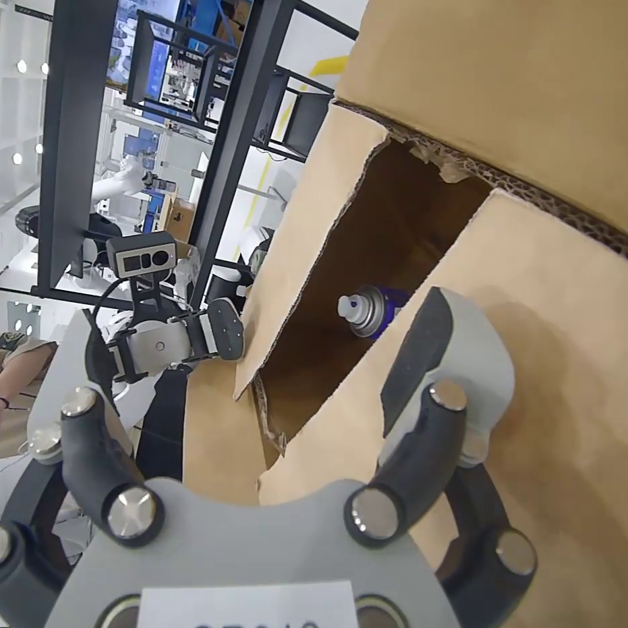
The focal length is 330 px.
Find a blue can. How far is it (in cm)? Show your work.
Location: (363, 313)
Opposite edges: (350, 328), (383, 287)
Apparent size = √((383 − 350)² + (328 − 287)²) = 53 px
Physical size ≈ 4.1 cm
Depth = focal length × physical size ÷ apparent size = 330 × 4.1 ÷ 53 = 25.5 cm
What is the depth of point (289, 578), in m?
0.052
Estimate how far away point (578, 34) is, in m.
0.094
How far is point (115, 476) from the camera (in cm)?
6.5
